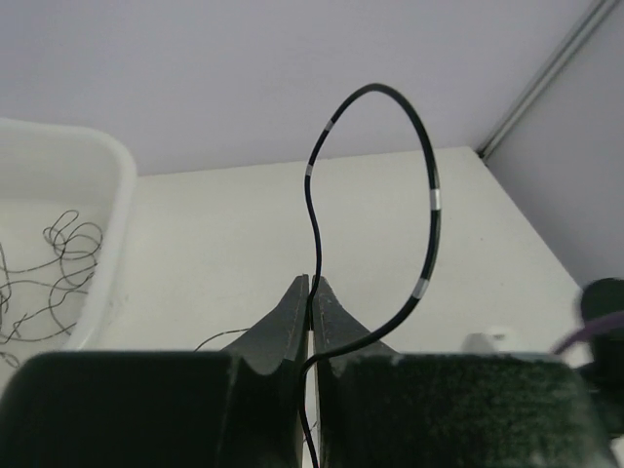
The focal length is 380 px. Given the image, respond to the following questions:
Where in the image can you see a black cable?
[434, 224]

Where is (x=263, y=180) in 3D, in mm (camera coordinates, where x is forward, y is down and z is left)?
(726, -111, 71)

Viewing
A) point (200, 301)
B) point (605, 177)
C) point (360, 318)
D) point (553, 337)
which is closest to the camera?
point (200, 301)

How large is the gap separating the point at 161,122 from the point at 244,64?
0.507 ft

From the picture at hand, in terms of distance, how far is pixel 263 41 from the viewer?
0.53 meters

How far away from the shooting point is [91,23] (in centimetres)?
44.2

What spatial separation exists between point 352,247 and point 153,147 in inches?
14.69

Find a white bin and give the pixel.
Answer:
(109, 210)

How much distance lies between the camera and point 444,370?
0.03 metres

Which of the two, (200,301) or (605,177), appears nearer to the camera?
(200,301)

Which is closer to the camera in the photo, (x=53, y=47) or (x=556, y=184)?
(x=53, y=47)

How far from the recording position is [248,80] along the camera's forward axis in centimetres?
57.5

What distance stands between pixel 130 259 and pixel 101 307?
0.658 feet

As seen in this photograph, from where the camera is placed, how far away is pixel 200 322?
0.54m

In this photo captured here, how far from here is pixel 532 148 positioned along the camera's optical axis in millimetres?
876

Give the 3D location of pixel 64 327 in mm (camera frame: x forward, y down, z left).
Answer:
(493, 113, 302)

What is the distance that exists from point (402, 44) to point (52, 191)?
0.59 metres

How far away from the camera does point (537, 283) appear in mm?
740

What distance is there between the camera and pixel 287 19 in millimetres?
516
